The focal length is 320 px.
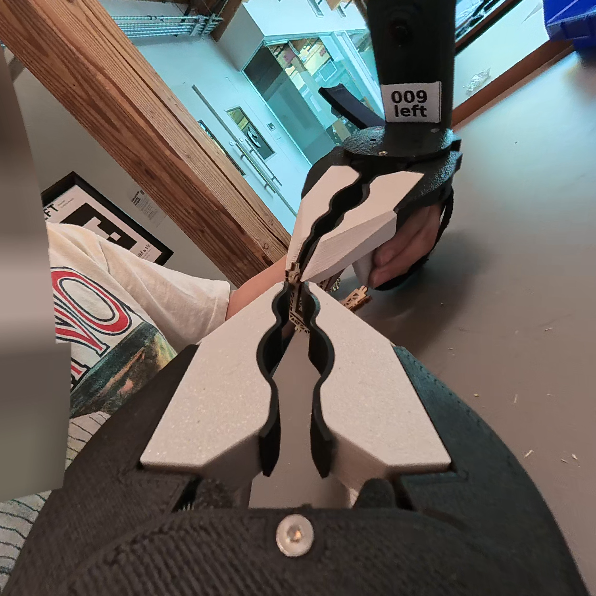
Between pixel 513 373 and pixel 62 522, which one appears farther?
pixel 513 373

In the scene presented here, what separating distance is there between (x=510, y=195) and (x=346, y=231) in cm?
20.4

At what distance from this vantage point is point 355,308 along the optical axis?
17.6cm

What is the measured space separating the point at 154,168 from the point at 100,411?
708mm

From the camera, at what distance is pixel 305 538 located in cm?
5.0

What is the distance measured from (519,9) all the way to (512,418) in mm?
1581

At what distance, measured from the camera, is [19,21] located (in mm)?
711

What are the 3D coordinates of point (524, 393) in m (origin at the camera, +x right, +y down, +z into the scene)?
(0.101, 0.043, 0.142)

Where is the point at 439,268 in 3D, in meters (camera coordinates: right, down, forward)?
(0.118, -0.024, 0.267)

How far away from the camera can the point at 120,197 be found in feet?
11.071

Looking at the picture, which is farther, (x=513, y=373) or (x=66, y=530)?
(x=513, y=373)

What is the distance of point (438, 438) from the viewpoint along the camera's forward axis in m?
0.067

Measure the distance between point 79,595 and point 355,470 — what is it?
0.049m

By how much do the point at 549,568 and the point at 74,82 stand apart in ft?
3.420

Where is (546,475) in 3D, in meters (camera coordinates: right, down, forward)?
(0.090, 0.065, 0.114)

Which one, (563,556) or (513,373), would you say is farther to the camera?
(513,373)

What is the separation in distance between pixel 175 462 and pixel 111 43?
102.7 centimetres

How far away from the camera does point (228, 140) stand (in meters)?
4.301

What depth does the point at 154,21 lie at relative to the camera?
3.639 meters

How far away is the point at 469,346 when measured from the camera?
0.183 meters

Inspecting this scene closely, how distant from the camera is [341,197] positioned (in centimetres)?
19.8
